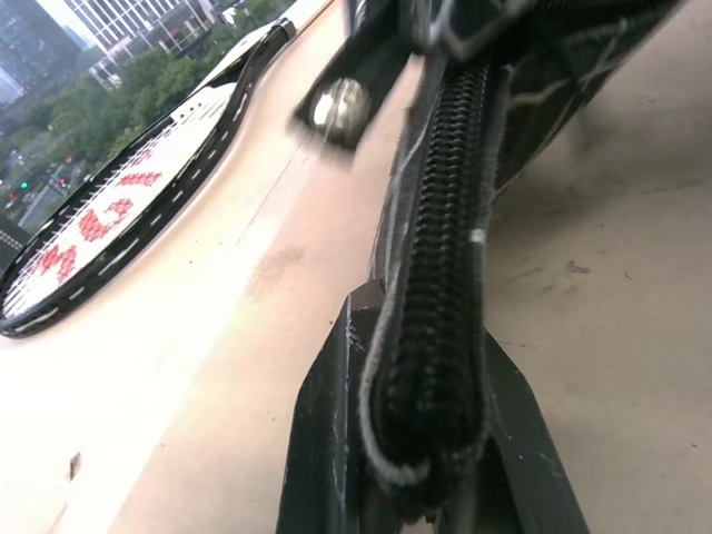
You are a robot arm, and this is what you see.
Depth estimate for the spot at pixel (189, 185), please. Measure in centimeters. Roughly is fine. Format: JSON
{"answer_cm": 37}
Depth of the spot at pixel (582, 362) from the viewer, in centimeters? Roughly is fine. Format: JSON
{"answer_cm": 11}
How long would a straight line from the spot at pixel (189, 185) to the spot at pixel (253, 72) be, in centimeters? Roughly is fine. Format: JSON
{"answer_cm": 19}
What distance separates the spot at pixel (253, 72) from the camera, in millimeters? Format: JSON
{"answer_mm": 490}
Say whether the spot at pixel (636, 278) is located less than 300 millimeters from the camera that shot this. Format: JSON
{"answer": true}
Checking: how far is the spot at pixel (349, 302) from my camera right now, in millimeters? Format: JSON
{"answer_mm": 81}
